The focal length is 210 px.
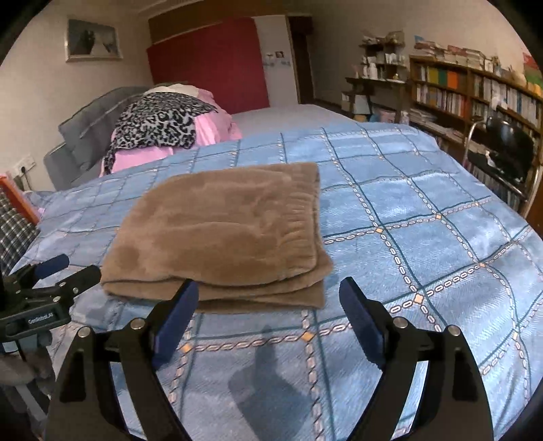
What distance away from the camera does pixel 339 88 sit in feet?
10.449

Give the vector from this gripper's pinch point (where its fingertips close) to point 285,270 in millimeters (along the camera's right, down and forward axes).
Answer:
(14, 5, 58)

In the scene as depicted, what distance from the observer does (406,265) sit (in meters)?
0.218

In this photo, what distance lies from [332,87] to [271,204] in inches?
172.23

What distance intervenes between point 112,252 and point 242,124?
179.7 cm

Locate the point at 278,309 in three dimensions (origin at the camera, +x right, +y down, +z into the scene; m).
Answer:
(0.011, 0.092, 0.214)

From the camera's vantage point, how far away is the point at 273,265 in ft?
0.625

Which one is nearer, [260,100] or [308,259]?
[308,259]

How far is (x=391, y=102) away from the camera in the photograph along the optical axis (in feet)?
7.071

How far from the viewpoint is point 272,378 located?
0.491 feet

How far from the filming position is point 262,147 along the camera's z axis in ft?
1.837

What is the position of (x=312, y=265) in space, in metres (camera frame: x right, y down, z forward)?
(0.040, 0.037, 0.188)

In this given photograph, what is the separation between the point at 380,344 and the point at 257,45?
3.638 metres

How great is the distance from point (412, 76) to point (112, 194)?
2.750 m

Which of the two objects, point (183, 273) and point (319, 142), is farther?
point (319, 142)

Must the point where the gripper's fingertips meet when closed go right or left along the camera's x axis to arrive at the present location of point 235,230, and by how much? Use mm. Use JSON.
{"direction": "left", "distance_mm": 37}

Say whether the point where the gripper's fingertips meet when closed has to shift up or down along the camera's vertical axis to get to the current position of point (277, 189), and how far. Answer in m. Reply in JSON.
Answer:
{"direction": "up", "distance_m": 0.079}

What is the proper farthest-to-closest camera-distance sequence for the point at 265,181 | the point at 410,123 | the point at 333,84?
the point at 333,84, the point at 410,123, the point at 265,181

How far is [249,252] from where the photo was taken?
20.4 centimetres

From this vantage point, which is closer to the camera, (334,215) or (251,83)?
(334,215)

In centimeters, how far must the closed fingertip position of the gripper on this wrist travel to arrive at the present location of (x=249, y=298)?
8.6

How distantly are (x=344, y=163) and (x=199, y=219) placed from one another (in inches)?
14.33

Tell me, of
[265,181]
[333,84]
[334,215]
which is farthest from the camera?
[333,84]

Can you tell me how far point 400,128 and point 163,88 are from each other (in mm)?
1777

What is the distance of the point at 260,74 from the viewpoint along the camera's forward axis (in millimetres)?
2649

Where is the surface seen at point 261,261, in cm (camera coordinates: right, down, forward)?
(-0.7, 3.4, 19.4)

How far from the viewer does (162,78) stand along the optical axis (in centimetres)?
244.7
